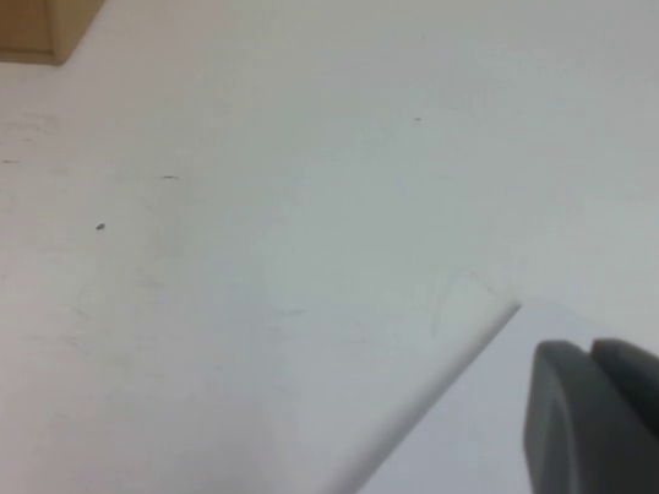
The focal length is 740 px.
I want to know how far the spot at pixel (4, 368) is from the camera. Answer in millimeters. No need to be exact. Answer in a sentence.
The z-distance from the camera to the spot at pixel (4, 368) is 272mm.
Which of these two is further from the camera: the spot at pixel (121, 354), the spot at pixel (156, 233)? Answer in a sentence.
Between the spot at pixel (156, 233) and the spot at pixel (121, 354), the one that lies farther from the camera is the spot at pixel (156, 233).
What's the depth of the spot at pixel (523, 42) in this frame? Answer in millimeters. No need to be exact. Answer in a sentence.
The spot at pixel (523, 42) appears at a camera distance of 512mm.
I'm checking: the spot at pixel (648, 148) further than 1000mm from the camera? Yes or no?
no
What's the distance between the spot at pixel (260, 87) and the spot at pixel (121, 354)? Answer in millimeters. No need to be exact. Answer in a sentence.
The actual distance between the spot at pixel (260, 87) and the spot at pixel (121, 354) is close to 217mm.
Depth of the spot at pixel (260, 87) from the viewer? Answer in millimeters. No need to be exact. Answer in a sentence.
Seen from the camera, the spot at pixel (260, 87) lies at a depth of 444mm.
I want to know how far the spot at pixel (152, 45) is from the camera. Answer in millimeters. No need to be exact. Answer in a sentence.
The spot at pixel (152, 45) has a depth from the camera of 476mm.
